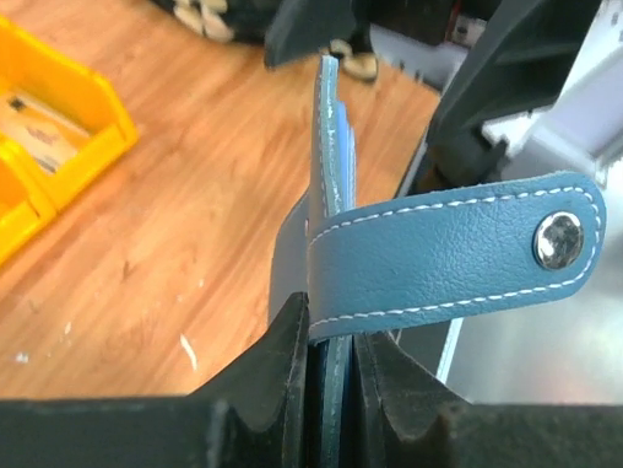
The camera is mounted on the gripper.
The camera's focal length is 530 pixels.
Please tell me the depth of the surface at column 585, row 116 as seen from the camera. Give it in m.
Looks like 0.834 m.

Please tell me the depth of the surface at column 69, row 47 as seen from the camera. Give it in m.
Looks like 0.637 m.

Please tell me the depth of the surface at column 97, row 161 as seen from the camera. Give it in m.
Looks like 0.529 m.

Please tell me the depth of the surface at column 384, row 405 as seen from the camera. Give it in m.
Looks like 0.075 m.

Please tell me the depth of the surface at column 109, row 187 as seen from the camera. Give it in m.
Looks like 0.558 m.

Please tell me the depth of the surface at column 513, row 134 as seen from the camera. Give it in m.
Looks like 0.553 m.

